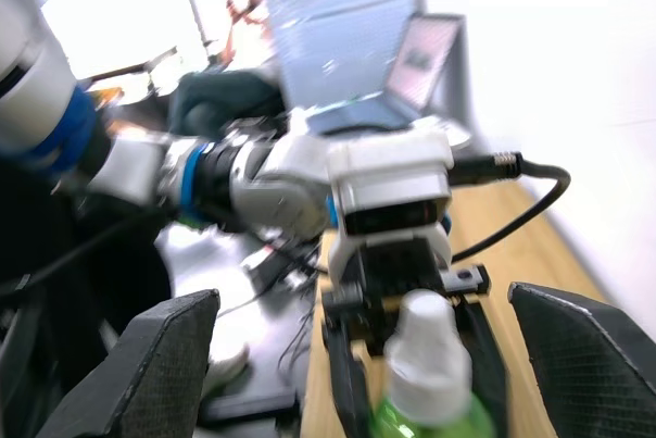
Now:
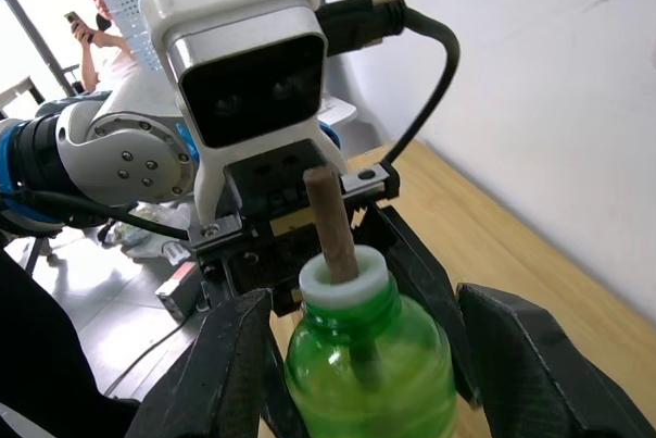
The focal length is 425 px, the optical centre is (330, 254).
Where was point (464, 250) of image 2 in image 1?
hidden
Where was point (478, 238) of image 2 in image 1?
hidden
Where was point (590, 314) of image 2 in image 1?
hidden
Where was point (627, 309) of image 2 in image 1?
out of view
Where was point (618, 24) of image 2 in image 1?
out of view
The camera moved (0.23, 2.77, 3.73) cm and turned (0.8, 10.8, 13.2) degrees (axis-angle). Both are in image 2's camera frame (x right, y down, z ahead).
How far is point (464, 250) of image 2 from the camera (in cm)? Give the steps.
In image 1: hidden, so can't triangulate
Depth by eye ~ 43.6 cm
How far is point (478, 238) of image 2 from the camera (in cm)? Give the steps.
In image 1: hidden, so can't triangulate
Depth by eye ~ 44.2 cm
